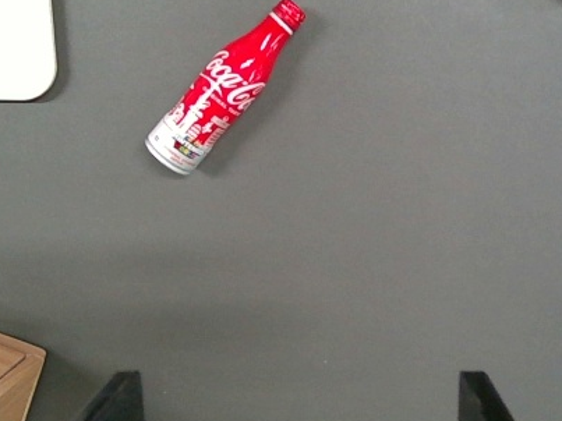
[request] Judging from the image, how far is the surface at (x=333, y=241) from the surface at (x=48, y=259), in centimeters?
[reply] 30 cm
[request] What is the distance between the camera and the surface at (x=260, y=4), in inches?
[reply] 20 in
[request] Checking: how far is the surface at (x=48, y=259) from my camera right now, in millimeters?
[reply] 582 mm
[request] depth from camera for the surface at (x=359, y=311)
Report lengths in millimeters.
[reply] 569 mm
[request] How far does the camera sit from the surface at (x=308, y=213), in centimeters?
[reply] 55 cm
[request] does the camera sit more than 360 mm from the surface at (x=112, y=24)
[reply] Yes
